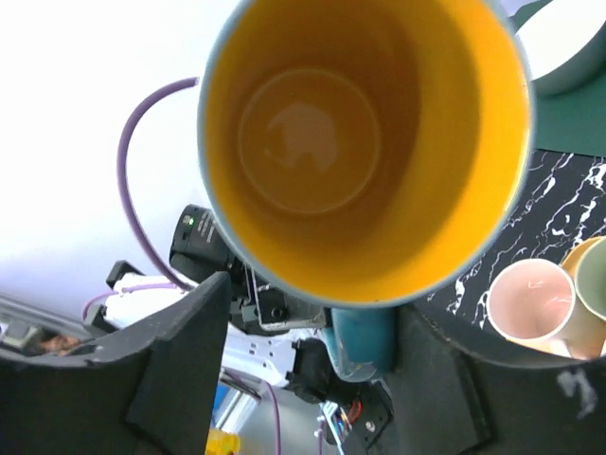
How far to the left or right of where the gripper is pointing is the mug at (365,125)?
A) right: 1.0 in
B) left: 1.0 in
A
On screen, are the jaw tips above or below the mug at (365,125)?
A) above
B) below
B
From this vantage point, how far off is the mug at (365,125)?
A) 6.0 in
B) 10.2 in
A
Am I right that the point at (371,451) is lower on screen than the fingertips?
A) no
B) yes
B
